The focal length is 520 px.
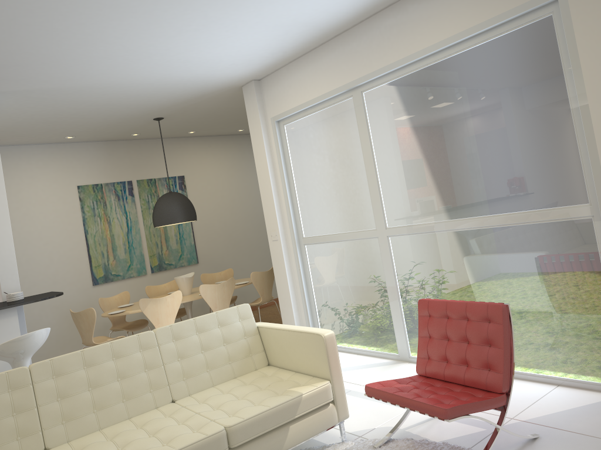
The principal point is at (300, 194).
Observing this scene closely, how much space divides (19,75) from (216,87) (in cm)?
214

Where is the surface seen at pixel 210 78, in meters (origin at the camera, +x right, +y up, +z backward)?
(-0.99, 1.29, -5.75)

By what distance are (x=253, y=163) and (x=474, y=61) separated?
6121 mm

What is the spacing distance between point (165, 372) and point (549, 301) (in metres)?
2.75

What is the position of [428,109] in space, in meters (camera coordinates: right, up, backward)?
(1.08, 0.71, -4.39)

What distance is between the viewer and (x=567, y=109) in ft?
11.5

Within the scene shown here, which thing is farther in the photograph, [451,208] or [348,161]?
[348,161]

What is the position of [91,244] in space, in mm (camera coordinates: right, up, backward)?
(-3110, -740, -7723)

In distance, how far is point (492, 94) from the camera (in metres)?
3.92

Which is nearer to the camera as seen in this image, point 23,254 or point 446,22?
point 446,22

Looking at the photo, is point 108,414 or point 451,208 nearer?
point 108,414

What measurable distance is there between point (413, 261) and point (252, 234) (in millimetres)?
5127

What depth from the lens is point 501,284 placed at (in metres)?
4.04

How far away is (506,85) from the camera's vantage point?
3820mm

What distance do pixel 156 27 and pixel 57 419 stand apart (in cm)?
288

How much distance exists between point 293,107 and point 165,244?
152 inches

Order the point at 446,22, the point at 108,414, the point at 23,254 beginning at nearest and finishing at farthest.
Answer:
the point at 108,414 → the point at 446,22 → the point at 23,254

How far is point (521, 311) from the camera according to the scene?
3.93 m

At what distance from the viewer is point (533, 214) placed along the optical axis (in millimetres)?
3759

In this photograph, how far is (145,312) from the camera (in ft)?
19.6

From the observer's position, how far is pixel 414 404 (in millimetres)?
2906

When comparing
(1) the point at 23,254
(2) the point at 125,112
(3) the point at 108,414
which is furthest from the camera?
(1) the point at 23,254

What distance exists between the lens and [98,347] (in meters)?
3.35
